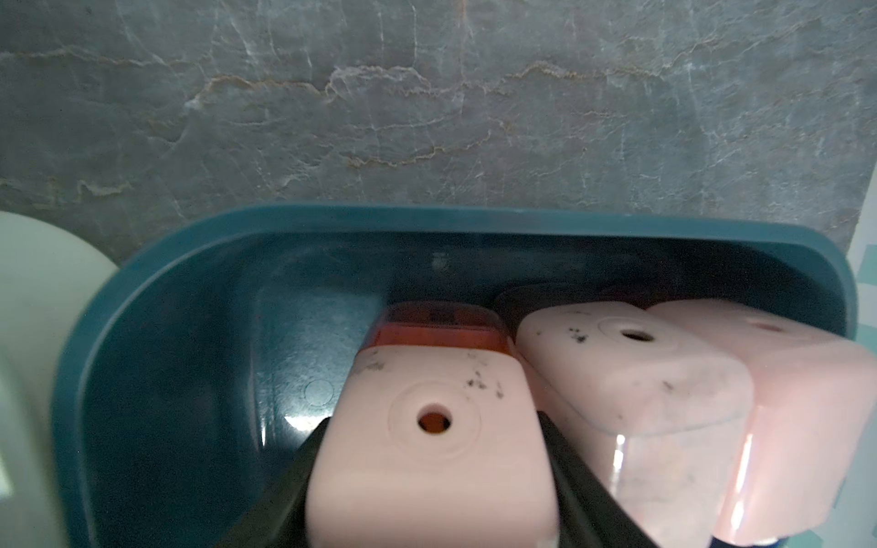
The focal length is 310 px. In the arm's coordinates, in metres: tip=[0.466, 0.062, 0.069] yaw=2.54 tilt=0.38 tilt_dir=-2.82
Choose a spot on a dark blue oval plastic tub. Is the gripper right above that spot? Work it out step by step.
Dark blue oval plastic tub: pixel (239, 366)
Spot straight below the gripper: (407, 359)
Error right in the picture ≈ -0.071 m
Error up in the picture ≈ 0.006 m (measured parallel to the ground, though from here the point appears below the landing spot)
Picture right, in the arm's axes = (cos(yaw), sin(yaw)) = (cos(2.54), sin(2.54)) = (-0.824, 0.566)
Picture up, in the arm's axes = (-sin(yaw), cos(yaw)) = (-0.566, -0.824)
Move = error right · picture right + error up · picture up = -0.071 · (-0.824, 0.566) + 0.006 · (-0.566, -0.824) = (0.055, -0.045) m
Goal = tip + move = (0.466, 0.062) + (0.055, -0.045) = (0.521, 0.017) m
Distance to move = √(0.055² + (-0.045)²) = 0.071 m
Lined up (within 0.02 m)? 0.071 ≥ 0.02, so no
